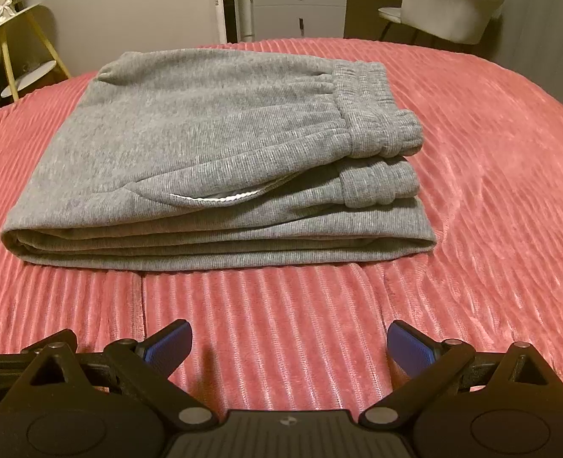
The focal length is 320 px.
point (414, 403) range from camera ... 0.057 m
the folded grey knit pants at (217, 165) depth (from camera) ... 0.171 m
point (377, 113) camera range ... 0.186 m
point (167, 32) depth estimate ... 1.455 m
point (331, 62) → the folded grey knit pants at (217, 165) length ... 0.164 m
